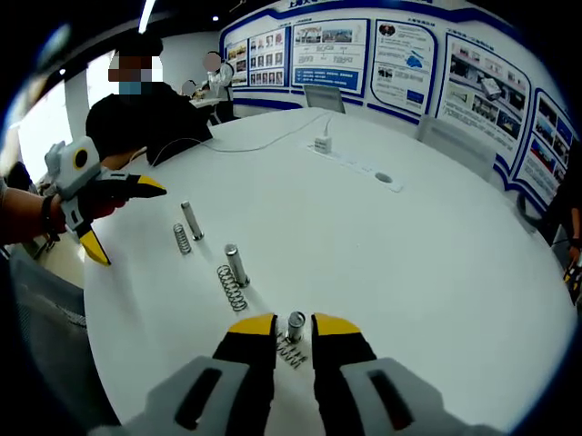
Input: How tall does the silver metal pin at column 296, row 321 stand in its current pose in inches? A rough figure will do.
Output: 2 inches
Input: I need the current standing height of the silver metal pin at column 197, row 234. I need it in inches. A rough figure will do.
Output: 2 inches
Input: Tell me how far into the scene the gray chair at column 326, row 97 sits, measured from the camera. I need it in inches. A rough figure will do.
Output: 53 inches
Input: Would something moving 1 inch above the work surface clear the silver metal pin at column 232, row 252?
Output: nope
